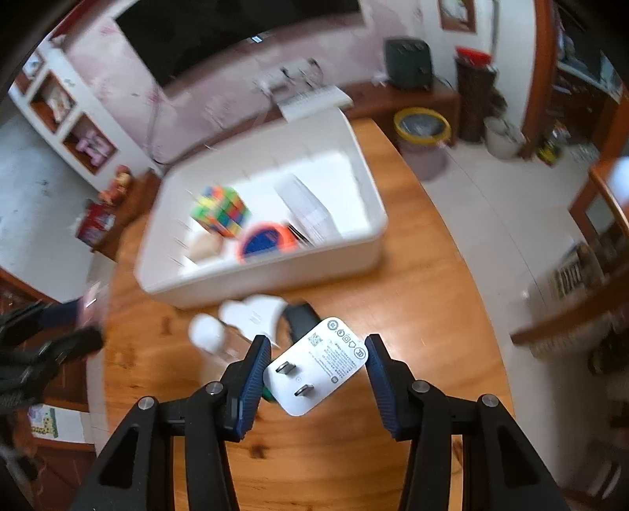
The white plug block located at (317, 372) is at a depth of 4.0 in.
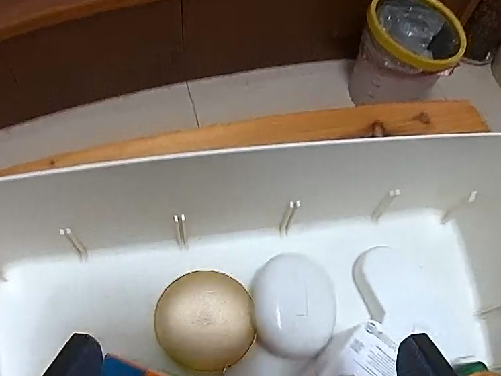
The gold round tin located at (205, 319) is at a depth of 8.0 in.
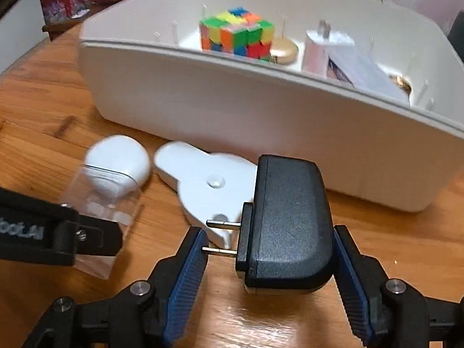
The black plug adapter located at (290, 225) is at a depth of 4.3 in.
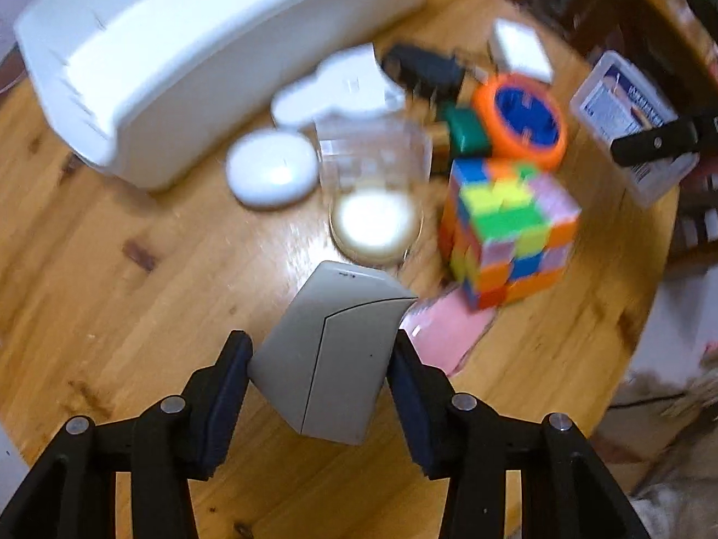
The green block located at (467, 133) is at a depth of 6.7 in.
